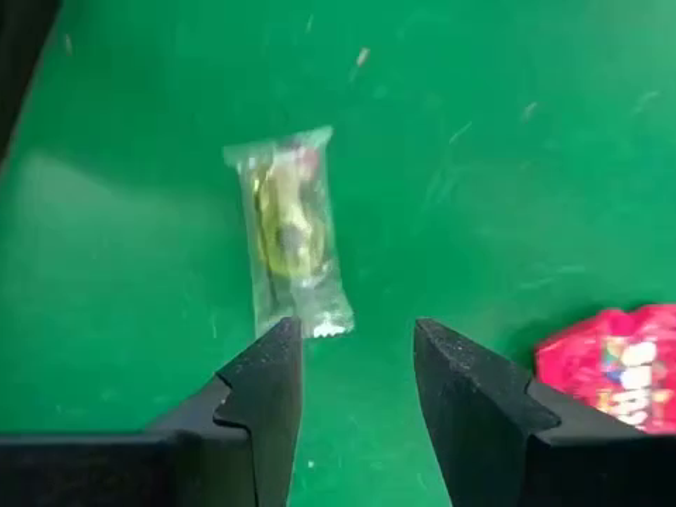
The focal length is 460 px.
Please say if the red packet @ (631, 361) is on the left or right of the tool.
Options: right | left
right
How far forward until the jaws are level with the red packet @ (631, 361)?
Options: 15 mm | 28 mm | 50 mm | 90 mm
50 mm
